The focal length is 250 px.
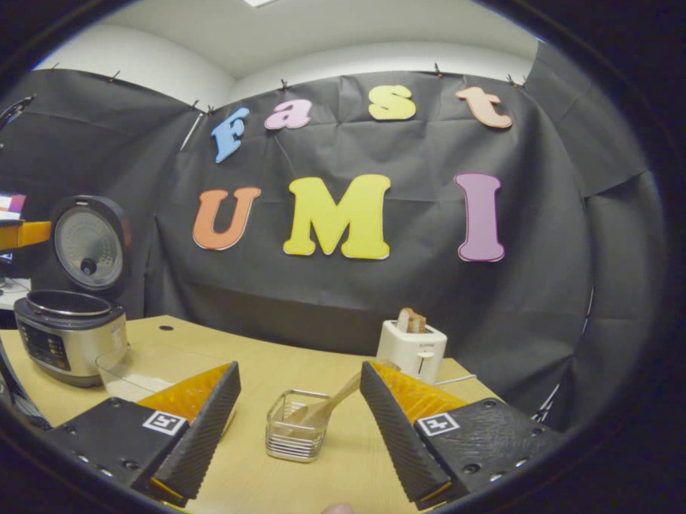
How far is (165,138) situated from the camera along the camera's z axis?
0.949 m

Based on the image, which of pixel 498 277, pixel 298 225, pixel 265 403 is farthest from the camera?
pixel 298 225

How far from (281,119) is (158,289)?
1108 millimetres

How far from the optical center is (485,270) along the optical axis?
65.4 cm

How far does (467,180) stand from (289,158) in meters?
0.651

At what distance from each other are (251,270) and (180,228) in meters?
0.501

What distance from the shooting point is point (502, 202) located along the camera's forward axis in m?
0.651

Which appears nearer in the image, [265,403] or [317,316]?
[265,403]

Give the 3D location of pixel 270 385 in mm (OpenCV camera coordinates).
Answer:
(-151, 322, 462)

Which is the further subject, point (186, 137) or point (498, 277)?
point (186, 137)

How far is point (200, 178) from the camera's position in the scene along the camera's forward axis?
3.406ft

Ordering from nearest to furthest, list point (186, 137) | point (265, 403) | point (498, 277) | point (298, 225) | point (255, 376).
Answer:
point (265, 403)
point (255, 376)
point (498, 277)
point (298, 225)
point (186, 137)

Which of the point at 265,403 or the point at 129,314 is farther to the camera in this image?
the point at 129,314

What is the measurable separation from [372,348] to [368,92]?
1.132m

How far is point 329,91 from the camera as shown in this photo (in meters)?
0.919

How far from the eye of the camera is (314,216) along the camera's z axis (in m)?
0.807

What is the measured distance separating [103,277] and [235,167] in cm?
82.0

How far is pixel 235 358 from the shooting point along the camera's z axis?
58.6cm

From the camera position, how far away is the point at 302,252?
0.796 meters

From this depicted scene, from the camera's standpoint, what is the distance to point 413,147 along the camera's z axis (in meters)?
0.758

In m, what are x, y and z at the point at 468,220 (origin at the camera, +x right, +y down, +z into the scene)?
(0.382, -0.128, 0.671)

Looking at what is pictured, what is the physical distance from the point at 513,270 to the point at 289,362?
73.5 centimetres

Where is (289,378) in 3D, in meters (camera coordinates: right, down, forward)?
(-0.118, 0.328, 0.514)
